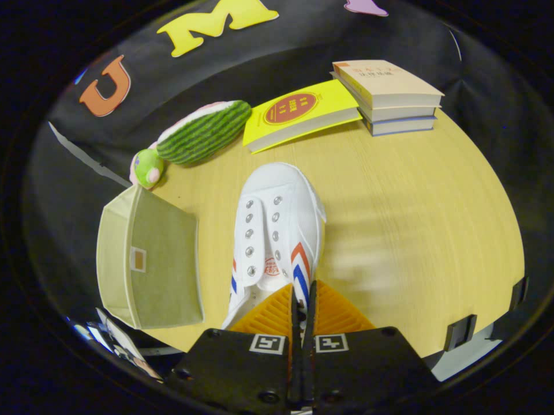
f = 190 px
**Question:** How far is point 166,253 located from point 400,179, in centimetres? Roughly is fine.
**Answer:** 45 cm

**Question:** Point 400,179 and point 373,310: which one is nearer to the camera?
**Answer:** point 373,310

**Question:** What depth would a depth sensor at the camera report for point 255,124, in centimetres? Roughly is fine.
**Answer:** 41 cm

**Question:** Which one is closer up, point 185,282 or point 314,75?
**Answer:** point 185,282

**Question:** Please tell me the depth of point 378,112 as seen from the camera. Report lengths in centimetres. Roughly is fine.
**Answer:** 27 cm

